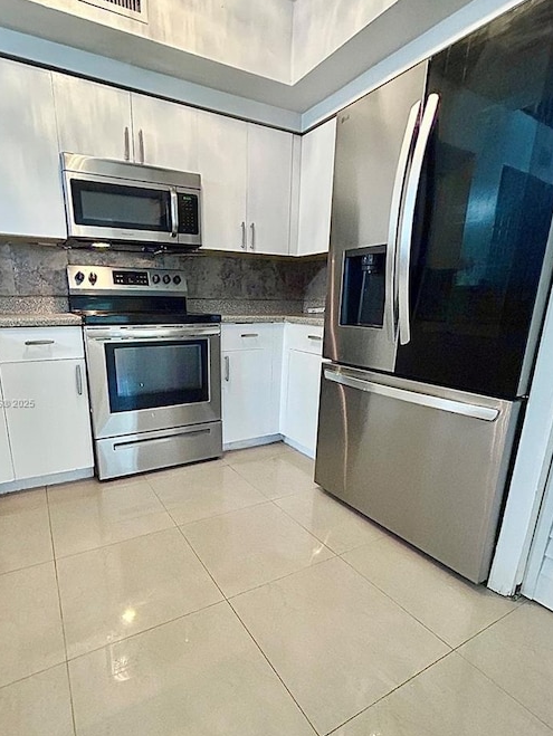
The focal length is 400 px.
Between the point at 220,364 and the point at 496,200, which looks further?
the point at 220,364

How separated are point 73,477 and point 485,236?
222cm

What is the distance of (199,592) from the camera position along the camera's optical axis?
4.42 ft

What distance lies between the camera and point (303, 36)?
7.64 ft

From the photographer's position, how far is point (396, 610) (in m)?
1.33

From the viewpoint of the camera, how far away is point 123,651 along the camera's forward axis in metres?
1.09

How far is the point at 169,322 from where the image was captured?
2.20m

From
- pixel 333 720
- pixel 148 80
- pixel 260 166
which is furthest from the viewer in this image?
pixel 260 166

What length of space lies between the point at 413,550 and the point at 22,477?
6.34 feet

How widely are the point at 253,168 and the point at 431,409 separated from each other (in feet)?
6.54

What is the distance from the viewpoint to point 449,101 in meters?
1.45

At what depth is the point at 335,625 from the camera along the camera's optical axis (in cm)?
124

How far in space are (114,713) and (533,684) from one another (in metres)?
1.13

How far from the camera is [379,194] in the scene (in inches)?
66.1

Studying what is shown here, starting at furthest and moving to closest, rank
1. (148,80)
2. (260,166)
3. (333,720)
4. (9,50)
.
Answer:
1. (260,166)
2. (148,80)
3. (9,50)
4. (333,720)

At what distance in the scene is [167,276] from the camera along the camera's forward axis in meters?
2.66

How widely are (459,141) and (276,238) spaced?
1.56 m

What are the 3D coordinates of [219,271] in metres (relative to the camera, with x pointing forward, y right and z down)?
(2.97, -0.43, -0.68)

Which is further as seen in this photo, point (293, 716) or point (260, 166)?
point (260, 166)

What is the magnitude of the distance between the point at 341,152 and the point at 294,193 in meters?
1.09

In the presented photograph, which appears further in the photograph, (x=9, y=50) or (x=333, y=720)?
(x=9, y=50)

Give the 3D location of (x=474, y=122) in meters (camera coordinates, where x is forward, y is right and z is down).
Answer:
(1.40, 0.61, -0.76)

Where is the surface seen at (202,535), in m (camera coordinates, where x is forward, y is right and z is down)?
(1.70, -0.33, 0.75)
